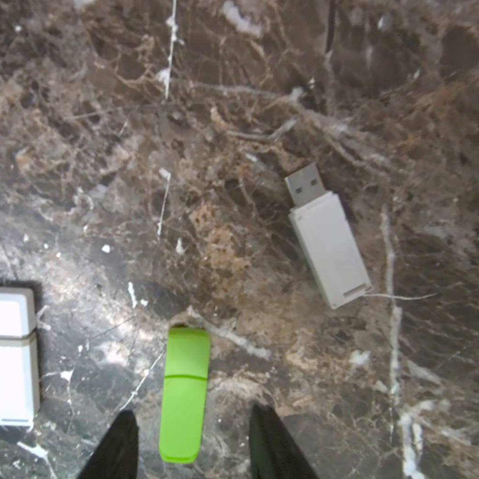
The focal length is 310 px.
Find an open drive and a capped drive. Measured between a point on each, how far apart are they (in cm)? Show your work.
Open drive: at (328, 245), depth ≈ 12.0 cm
Capped drive: at (9, 357), depth ≈ 12.6 cm
Gap in the image plane ≈ 13.3 cm
Depth gap = 12.6 - 12.0 = 0.6 cm
Total distance = √(gap in the image plane² + depth gap²) = √(13.3² + 0.6²) = 13.3 cm
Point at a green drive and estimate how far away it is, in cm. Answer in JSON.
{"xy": [184, 394], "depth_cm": 13.1}
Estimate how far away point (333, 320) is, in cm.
13.5
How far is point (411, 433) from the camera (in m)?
0.149
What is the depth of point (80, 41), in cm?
10.9
